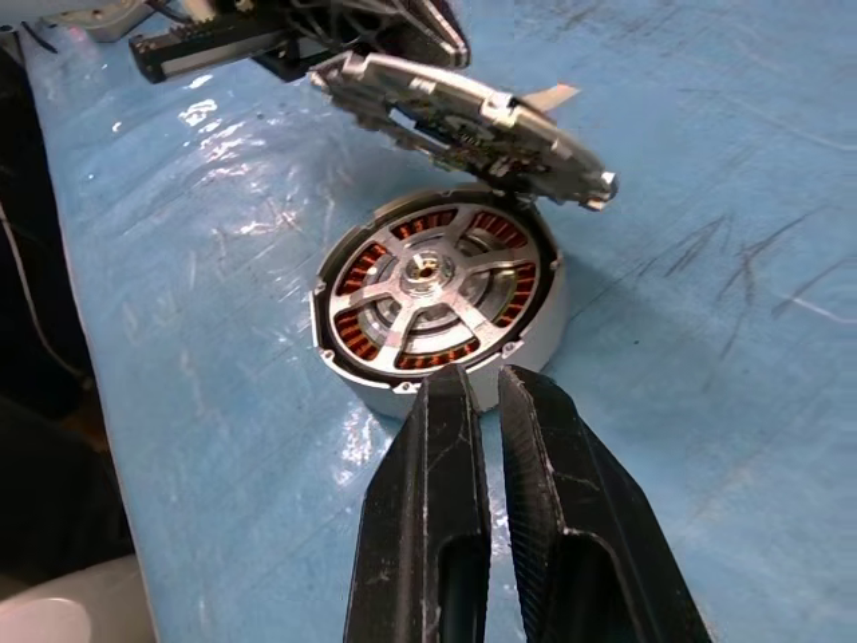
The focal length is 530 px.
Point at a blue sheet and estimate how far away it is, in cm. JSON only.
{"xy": [209, 186], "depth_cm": 33.8}
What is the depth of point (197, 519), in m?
0.20
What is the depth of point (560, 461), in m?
0.07
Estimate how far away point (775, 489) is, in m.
0.14
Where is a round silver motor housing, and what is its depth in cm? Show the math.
Position in the image: (450, 277)
Edge pixels: (312, 311), (566, 291)
Span in pixels = √((566 - 312)² + (311 - 291)²) = 255 px
Real span ≈ 9.0 cm
Depth = focal length × real span / span in pixels = 530 × 9.0 / 255 = 18.7 cm
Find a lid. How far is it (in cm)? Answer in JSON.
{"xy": [486, 133], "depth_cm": 14.2}
